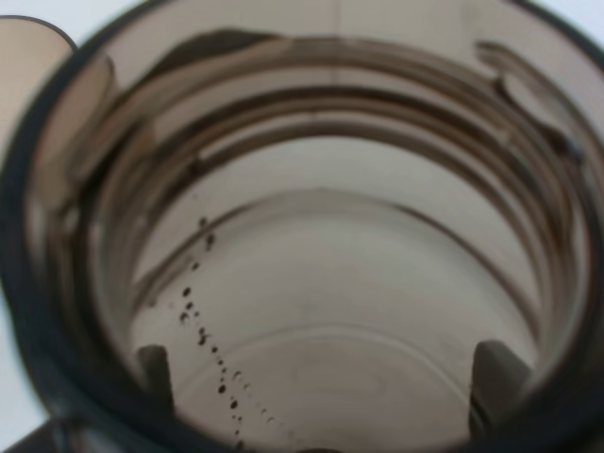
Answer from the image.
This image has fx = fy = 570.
The z-distance from the camera to point 69,25 is 31.6 centimetres.
By my estimate, point 53,54 is 30.8 centimetres from the camera.
The distance between the camera and point 49,55 comes out to 30.8 centimetres.
The range from the camera to point 19,55 is 30.8 centimetres.
